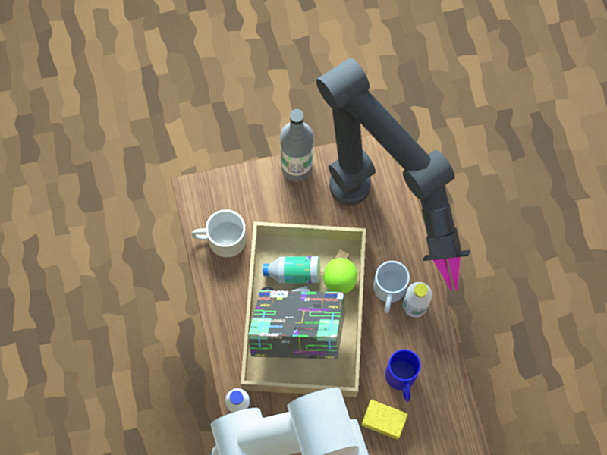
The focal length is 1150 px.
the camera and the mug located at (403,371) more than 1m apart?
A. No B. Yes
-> B.
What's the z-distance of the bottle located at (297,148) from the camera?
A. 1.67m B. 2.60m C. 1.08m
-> B.
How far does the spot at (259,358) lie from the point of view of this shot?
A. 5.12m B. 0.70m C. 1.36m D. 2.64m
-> D.
